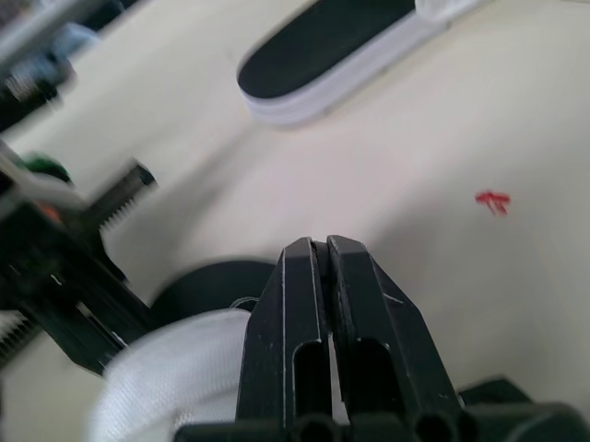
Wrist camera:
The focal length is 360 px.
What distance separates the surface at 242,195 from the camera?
20.8cm
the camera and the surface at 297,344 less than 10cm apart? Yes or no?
yes
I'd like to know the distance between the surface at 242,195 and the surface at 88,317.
9.9cm
